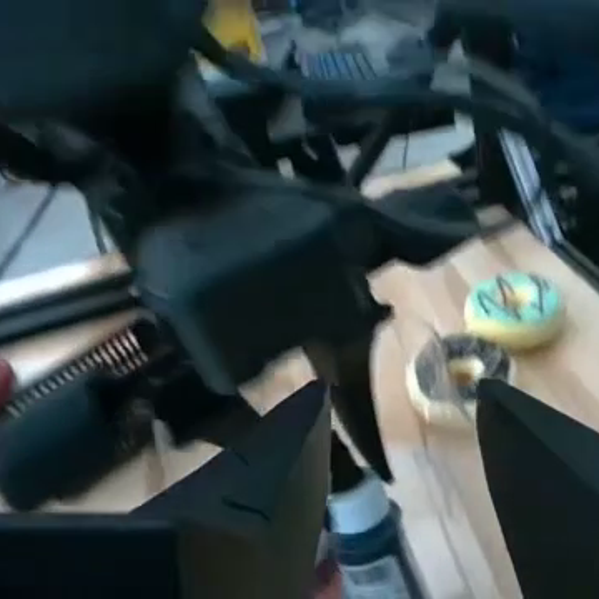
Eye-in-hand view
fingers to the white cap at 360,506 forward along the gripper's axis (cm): 7.6
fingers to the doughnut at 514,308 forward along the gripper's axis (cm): 31.8
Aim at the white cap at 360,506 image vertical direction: down
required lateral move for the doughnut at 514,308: right
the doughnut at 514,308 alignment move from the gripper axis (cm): right: 11.6, then down: 9.9
